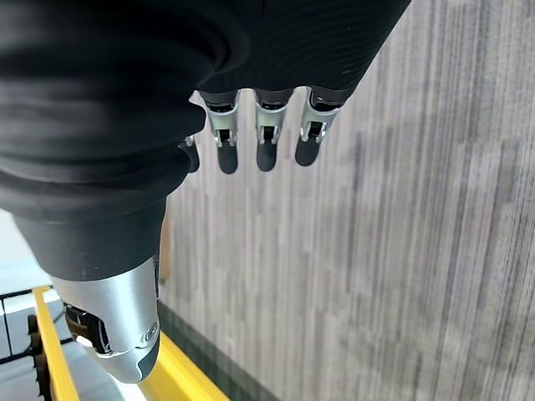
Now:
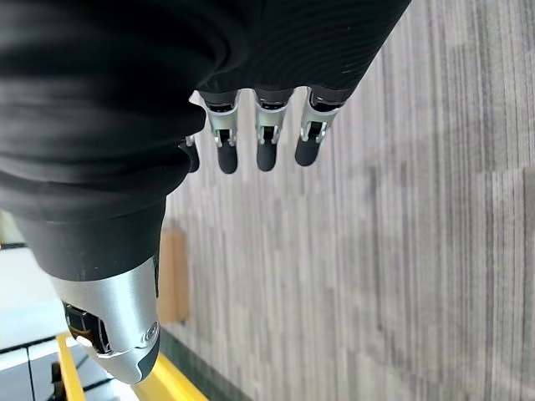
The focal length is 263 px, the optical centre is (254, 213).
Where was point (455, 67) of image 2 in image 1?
[451, 30]
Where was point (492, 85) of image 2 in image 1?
[485, 53]
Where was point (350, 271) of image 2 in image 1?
[326, 236]
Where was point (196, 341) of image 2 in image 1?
[174, 300]
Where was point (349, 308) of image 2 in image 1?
[321, 272]
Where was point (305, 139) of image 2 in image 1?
on the gripper
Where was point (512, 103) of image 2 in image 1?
[502, 73]
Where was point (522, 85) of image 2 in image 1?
[514, 55]
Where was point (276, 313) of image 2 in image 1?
[253, 275]
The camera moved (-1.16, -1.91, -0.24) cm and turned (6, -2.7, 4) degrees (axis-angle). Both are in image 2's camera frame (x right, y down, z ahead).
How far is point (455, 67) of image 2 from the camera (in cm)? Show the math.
Same point in image 1: (451, 30)
Lens distortion: small
With the camera's turn undone = (451, 30) rotated by (-6, 2.7, -4) degrees = (445, 50)
Parallax in y = 50 - 67 = -17 px
Pixels from centre = 50 - 213 = -163 px
Depth = (focal length · move down - pixels from centre · move ahead) / parallax = (263 · (-1.91) - (-163) · (-0.24)) / (-17) = (-502.33 - 39.12) / (-17) = -541.45 / (-17) = 31.9 cm
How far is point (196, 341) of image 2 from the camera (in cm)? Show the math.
Same point in image 1: (174, 300)
Lens distortion: small
With the camera's turn undone = (174, 300) rotated by (-6, 2.7, -4) degrees = (192, 336)
Parallax in y = 336 - 341 = -5 px, too small to triangulate
Depth by eye ≈ 92.4 cm
